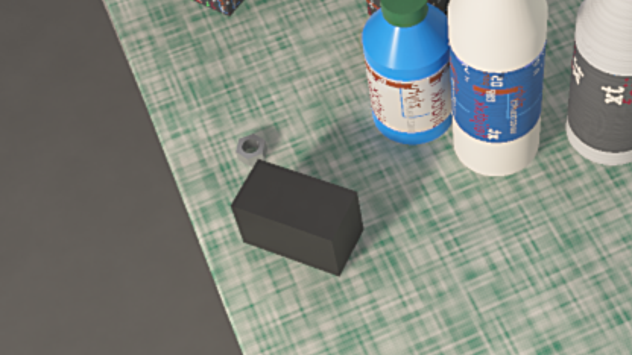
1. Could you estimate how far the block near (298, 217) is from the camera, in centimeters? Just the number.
72.5
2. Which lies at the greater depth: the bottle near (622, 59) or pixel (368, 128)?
pixel (368, 128)
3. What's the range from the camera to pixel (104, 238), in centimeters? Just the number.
183.9
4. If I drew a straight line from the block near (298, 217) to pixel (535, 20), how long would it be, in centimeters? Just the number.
19.3
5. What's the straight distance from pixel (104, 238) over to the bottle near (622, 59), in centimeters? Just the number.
128.3
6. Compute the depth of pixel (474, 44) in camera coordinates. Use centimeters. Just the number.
66.9
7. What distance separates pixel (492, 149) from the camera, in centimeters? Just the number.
75.3
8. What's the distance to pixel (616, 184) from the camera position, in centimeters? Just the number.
76.4
